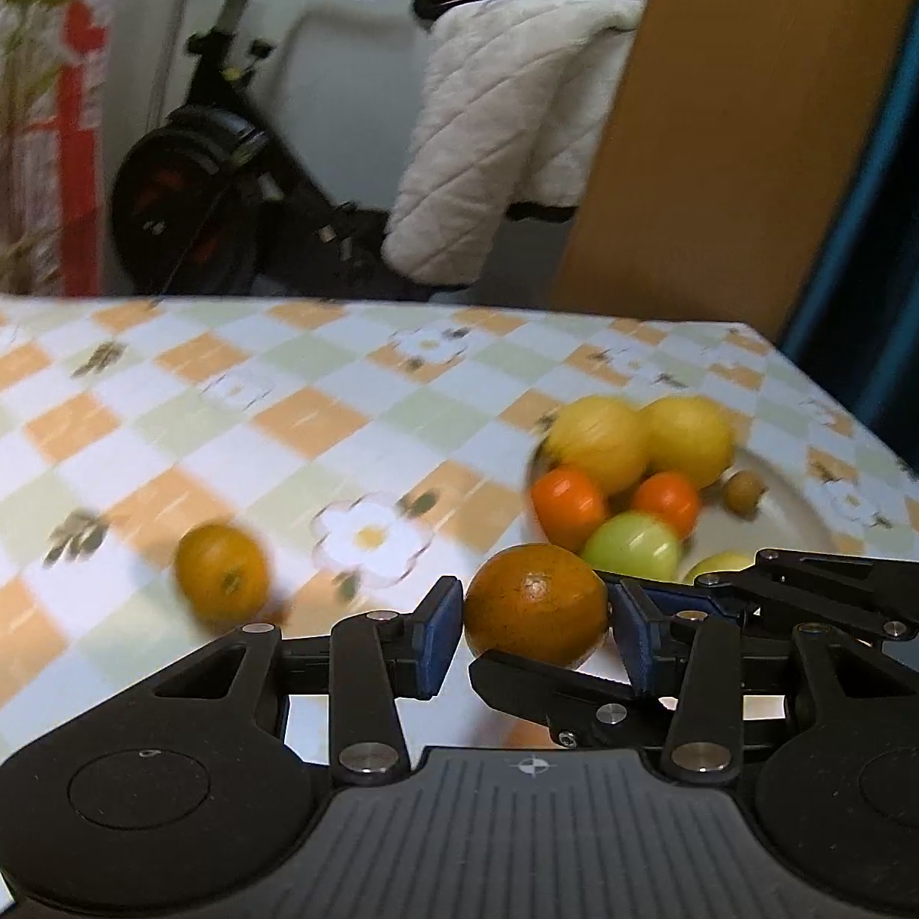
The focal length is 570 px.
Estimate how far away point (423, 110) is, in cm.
73.2
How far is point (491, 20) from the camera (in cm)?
65.2
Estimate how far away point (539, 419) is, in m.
0.383
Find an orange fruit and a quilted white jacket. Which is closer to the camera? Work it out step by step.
Orange fruit: pixel (570, 507), depth ≈ 26.7 cm
Quilted white jacket: pixel (524, 74), depth ≈ 64.3 cm
Comparison: 26.7 < 64.3
Closer to the camera: orange fruit
